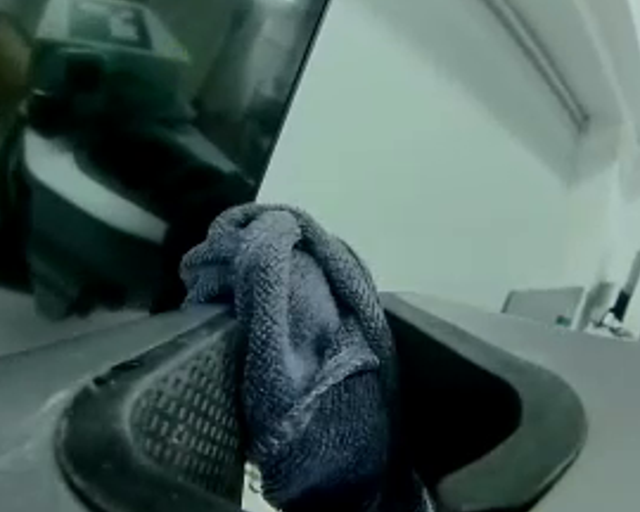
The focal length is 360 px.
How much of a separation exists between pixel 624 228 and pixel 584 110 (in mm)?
1073

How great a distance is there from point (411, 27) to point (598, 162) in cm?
145.3

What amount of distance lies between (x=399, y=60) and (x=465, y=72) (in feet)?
0.901

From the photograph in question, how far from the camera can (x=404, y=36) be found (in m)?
0.654

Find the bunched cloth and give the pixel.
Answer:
[309,361]

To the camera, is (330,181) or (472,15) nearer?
(330,181)

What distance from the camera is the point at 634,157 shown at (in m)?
1.920

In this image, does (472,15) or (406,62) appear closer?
(406,62)

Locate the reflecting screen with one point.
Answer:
[15, 62]

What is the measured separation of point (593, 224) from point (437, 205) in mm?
1225

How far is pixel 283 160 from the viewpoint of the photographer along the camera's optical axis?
23.42 inches

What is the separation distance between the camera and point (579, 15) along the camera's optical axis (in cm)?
76.9

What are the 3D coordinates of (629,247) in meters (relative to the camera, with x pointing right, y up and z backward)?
(2.031, -0.103, -2.042)

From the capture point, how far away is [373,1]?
0.577 meters

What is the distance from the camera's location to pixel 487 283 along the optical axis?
4.085 ft

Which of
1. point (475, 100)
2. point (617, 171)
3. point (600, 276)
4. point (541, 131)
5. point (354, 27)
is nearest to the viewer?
point (354, 27)

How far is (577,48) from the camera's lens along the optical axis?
948mm

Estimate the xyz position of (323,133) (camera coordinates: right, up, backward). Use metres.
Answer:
(0.007, 0.218, -0.624)

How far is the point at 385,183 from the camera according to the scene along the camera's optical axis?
30.06 inches
